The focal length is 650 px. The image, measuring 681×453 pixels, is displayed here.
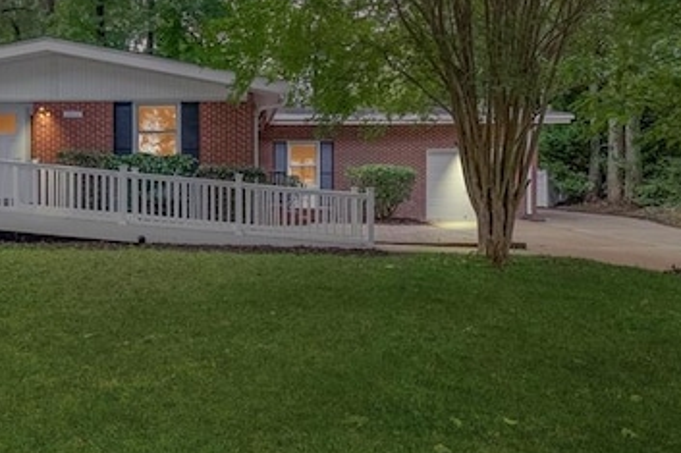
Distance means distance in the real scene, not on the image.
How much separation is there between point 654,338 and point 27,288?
5541mm

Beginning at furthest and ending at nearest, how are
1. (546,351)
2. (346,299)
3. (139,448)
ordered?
(346,299) > (546,351) > (139,448)

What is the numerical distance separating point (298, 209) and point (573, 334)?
5.31 metres

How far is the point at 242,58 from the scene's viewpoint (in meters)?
8.82

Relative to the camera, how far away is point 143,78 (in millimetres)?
12262

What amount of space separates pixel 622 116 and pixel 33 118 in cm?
1089

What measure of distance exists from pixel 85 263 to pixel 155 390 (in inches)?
160

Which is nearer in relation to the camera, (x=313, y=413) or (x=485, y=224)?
(x=313, y=413)

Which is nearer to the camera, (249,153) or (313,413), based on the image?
(313,413)

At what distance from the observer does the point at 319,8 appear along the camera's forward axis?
27.0 feet

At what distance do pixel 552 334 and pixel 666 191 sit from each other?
17.5 metres

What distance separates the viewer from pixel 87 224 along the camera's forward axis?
31.5 feet

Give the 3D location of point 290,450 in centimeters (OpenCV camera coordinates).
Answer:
(-27, 112, 333)

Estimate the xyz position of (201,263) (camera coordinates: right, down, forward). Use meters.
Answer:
(-1.71, 0.45, 7.84)

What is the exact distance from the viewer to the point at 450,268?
8141mm

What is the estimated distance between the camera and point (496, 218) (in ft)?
28.3

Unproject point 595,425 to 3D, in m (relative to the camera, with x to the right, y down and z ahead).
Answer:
(1.38, 1.10, 3.96)

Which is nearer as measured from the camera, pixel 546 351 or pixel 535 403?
pixel 535 403

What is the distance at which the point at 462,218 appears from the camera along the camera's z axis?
1744 centimetres

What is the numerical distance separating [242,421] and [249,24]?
6.07 meters

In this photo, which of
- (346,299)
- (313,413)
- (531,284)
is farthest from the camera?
(531,284)

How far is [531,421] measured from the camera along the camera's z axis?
3931 millimetres

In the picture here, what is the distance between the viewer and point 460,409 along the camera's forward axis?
401 cm
